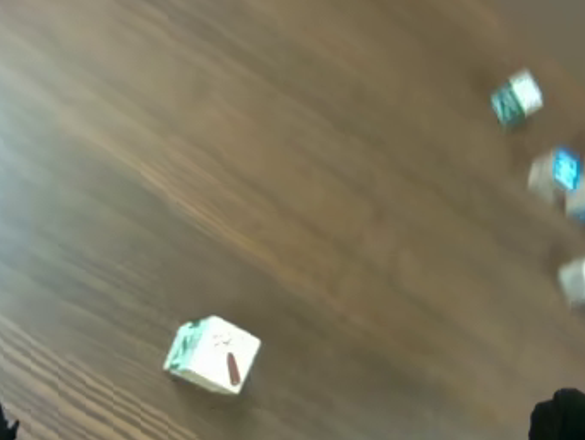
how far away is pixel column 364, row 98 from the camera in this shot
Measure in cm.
Roughly 48.8 centimeters from the viewpoint.
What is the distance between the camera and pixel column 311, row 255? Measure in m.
0.423 meters or so.
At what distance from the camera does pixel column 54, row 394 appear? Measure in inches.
The depth is 12.9 inches.
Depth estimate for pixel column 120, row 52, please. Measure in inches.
Estimated at 16.1 inches.
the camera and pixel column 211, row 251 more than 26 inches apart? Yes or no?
No
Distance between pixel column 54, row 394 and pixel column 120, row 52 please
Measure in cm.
I get 24.3 centimeters.
